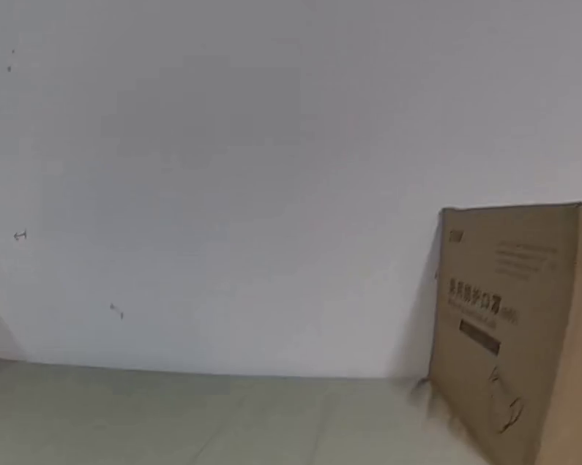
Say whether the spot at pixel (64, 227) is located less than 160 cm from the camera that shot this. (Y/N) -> Y
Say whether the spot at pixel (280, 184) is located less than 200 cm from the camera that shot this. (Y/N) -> Y
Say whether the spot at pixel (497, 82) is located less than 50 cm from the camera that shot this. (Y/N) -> N
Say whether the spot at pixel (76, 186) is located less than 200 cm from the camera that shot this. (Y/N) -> Y
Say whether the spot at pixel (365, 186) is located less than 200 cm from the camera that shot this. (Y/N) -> Y
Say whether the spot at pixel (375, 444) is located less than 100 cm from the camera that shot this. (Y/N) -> Y
